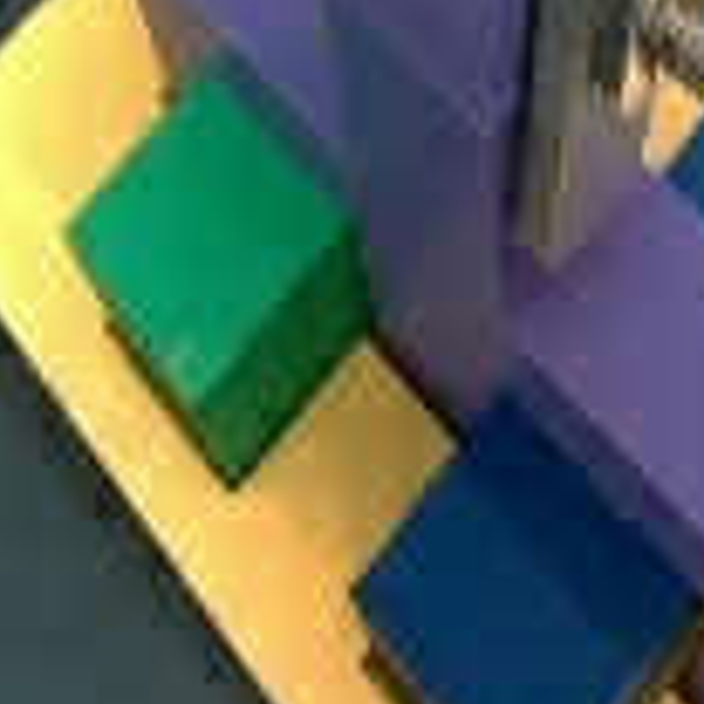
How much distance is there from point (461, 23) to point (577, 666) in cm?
6.9

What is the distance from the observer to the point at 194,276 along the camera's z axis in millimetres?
181

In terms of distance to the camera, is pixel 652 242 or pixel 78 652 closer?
pixel 652 242

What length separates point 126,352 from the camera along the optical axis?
210mm

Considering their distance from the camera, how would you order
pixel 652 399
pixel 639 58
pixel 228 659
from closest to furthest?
1. pixel 639 58
2. pixel 652 399
3. pixel 228 659

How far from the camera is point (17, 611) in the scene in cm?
25.3

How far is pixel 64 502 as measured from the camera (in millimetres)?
260

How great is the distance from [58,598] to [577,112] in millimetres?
178

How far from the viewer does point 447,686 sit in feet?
0.497

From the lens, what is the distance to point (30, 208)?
0.737ft

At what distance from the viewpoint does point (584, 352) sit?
0.143 m

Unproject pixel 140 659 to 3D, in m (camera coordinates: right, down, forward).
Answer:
(-0.047, 0.052, 0.245)

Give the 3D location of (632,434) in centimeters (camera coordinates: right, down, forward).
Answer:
(3.7, 0.8, 14.1)

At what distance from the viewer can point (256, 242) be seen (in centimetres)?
18.2

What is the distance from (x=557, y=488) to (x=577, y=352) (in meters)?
0.021

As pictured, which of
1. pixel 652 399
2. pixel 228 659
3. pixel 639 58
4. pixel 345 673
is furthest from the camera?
pixel 228 659

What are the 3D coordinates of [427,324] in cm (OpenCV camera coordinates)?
(1.2, -0.3, 17.5)

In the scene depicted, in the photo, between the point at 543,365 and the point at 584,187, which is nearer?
the point at 584,187

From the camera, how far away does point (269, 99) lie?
6.98 inches

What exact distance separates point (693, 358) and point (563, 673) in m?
0.037

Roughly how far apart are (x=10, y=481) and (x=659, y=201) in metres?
0.177

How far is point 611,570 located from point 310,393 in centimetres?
7.0

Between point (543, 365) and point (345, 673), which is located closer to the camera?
point (543, 365)
